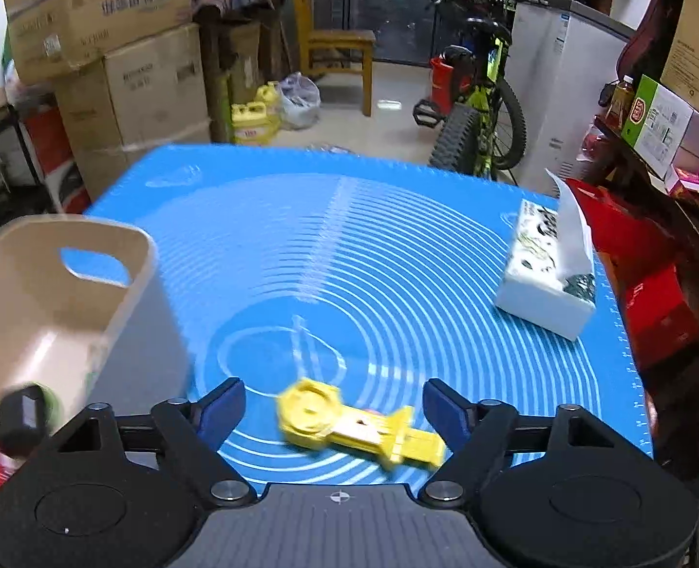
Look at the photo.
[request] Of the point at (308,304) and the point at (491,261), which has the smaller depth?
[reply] the point at (308,304)
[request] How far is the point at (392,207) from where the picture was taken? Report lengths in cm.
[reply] approx. 42 centimetres
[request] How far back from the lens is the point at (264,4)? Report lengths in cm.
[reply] approx. 119 centimetres
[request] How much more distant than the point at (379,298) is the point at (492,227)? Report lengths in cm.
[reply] approx. 9 centimetres
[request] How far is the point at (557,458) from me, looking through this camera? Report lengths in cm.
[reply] approx. 6 centimetres
